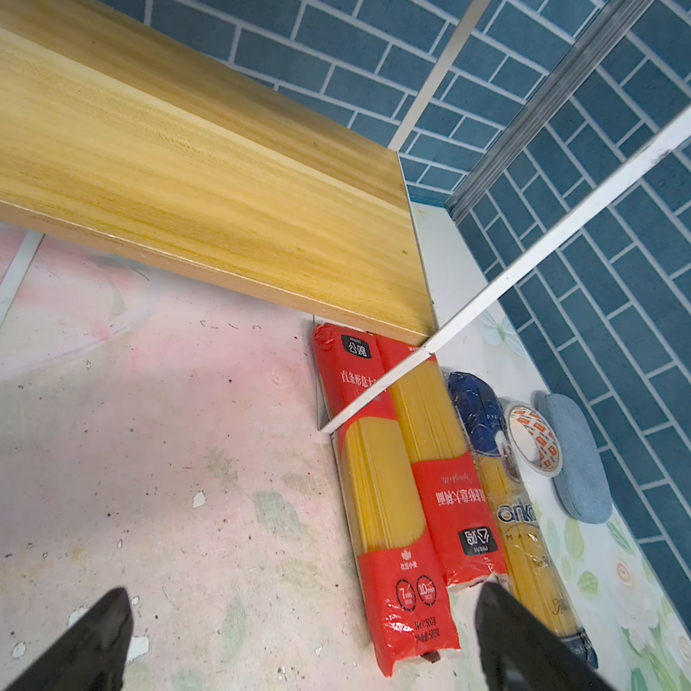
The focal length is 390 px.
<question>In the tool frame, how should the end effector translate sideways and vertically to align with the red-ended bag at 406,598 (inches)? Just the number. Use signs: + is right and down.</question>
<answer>[3.1, 7.7]</answer>
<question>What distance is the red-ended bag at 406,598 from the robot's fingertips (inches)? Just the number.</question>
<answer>9.8</answer>
